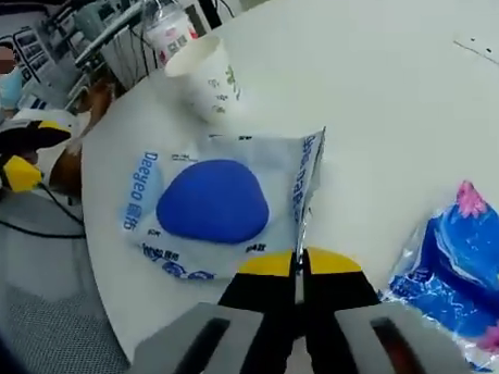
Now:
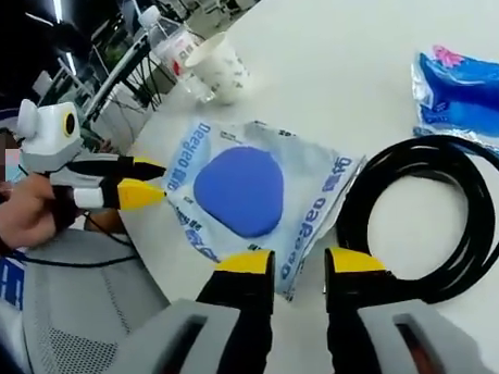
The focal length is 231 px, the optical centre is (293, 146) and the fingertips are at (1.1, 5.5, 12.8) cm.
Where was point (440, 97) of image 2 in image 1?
[427, 262]
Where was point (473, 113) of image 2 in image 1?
[447, 298]
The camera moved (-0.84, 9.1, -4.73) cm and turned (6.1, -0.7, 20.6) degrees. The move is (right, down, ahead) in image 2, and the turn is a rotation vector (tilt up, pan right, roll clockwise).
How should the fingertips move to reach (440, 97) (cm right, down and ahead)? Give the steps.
In image 1: (427, 262)
Lens distortion: too large to triangulate
Depth ≈ 15.1 cm
Right of the camera ≈ 11.5 cm
Down from the camera ≈ -3.9 cm
From the fingertips = (right, down, depth) − fingertips = (11.5, -3.9, 15.1) − (1.1, 5.5, 12.8) = (10.4, -9.4, 2.3) cm
Would the fingertips close on that exact spot? no
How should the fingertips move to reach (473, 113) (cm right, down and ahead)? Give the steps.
In image 1: (447, 298)
Lens distortion: too large to triangulate
Depth ≈ 13.4 cm
Right of the camera ≈ 13.6 cm
Down from the camera ≈ -2.5 cm
From the fingertips = (right, down, depth) − fingertips = (13.6, -2.5, 13.4) − (1.1, 5.5, 12.8) = (12.5, -8.0, 0.6) cm
Would the fingertips close on that exact spot? no
